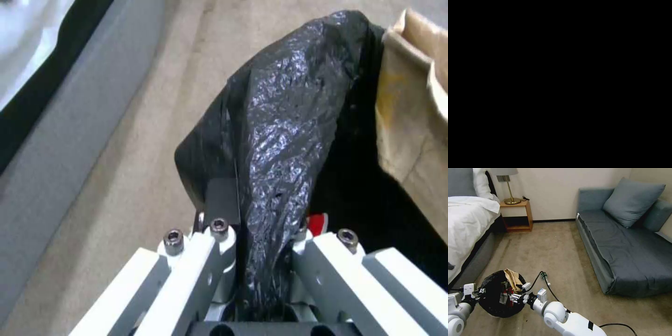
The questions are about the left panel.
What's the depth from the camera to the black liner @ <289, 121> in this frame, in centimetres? 10.9 cm.
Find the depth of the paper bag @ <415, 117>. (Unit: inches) 5.9 in.
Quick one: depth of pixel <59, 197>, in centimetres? 49.7 cm.
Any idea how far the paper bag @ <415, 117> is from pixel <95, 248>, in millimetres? 558 mm.
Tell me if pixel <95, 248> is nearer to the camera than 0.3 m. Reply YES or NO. NO.
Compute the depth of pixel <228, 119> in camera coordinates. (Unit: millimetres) 128 mm.
